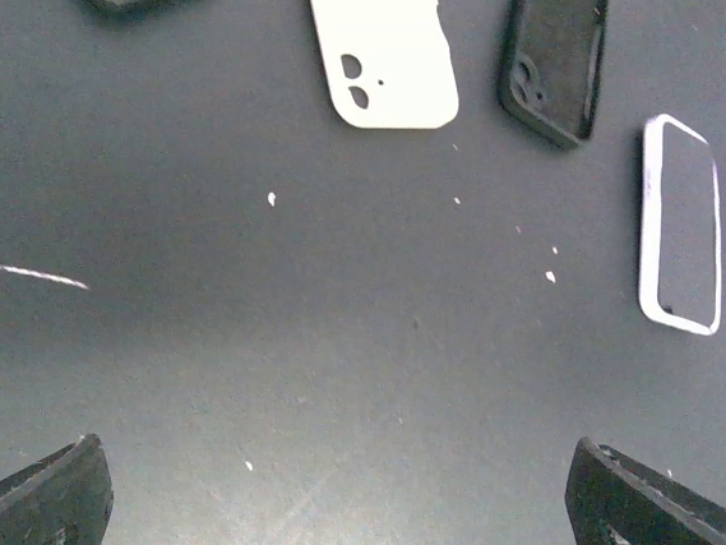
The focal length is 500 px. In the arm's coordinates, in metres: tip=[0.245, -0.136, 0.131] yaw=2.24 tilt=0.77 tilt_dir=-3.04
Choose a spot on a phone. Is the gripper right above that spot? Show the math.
Phone: at (681, 269)
Going straight down, the gripper lands at: (201, 428)
Offset right in the picture ≈ 0.322 m
Offset up in the picture ≈ 0.099 m
Picture right, in the arm's axes = (cos(yaw), sin(yaw)) = (cos(2.24), sin(2.24)) = (-0.620, 0.784)
Picture up, in the arm's axes = (-sin(yaw), cos(yaw)) = (-0.784, -0.620)
Move = offset right × picture right + offset up × picture up = 0.322 × (-0.620, 0.784) + 0.099 × (-0.784, -0.620) = (-0.277, 0.191) m
Goal = tip + move = (0.245, -0.136) + (-0.277, 0.191) = (-0.032, 0.055) m
Distance to move = √((-0.277)² + 0.191²) = 0.336 m
Lined up (within 0.02 m)? 0.336 ≥ 0.02, so no
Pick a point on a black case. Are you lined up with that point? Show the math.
Black case: at (554, 46)
Going straight down, the gripper lands at: (201, 428)
Offset right in the picture ≈ 0.215 m
Offset up in the picture ≈ 0.240 m
Picture right, in the arm's axes = (cos(yaw), sin(yaw)) = (cos(2.24), sin(2.24)) = (-0.620, 0.784)
Picture up, in the arm's axes = (-sin(yaw), cos(yaw)) = (-0.784, -0.620)
Move = offset right × picture right + offset up × picture up = 0.215 × (-0.620, 0.784) + 0.240 × (-0.784, -0.620) = (-0.321, 0.020) m
Goal = tip + move = (0.245, -0.136) + (-0.321, 0.020) = (-0.076, -0.116) m
Distance to move = √((-0.321)² + 0.020²) = 0.322 m
Lined up (within 0.02 m)? 0.322 ≥ 0.02, so no
